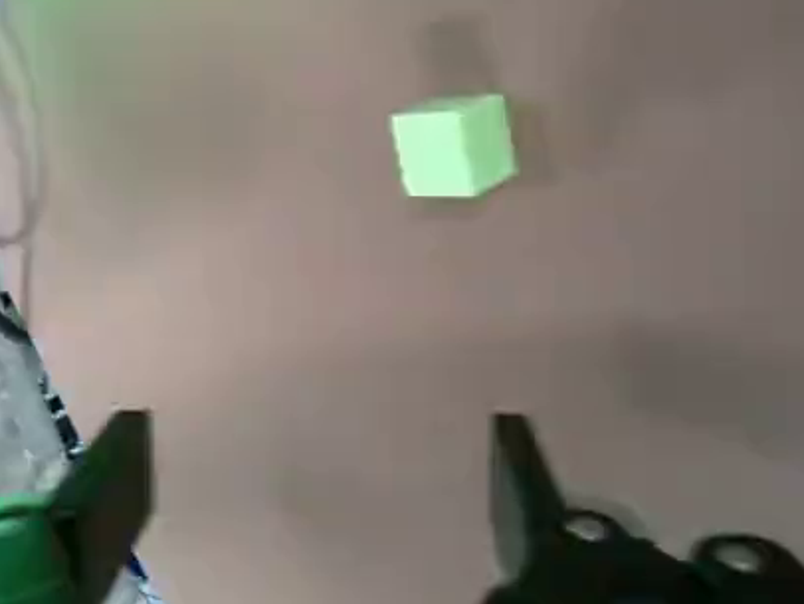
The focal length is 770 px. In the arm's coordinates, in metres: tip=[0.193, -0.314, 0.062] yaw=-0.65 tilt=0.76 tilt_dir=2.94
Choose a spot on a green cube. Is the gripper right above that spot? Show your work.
Green cube: at (454, 145)
Where the gripper would land: (503, 299)
Offset right in the picture ≈ -0.006 m
Offset up in the picture ≈ 0.049 m
Picture right, in the arm's axes = (cos(yaw), sin(yaw)) = (cos(-0.65), sin(-0.65)) = (0.796, -0.605)
Picture up, in the arm's axes = (-sin(yaw), cos(yaw)) = (0.605, 0.796)
Move = offset right × picture right + offset up × picture up = -0.006 × (0.796, -0.605) + 0.049 × (0.605, 0.796) = (0.025, 0.043) m
New position = tip + move = (0.193, -0.314) + (0.025, 0.043) = (0.218, -0.271) m
Distance to move = √(0.025² + 0.043²) = 0.050 m
Lined up (within 0.02 m)? 0.050 ≥ 0.02, so no
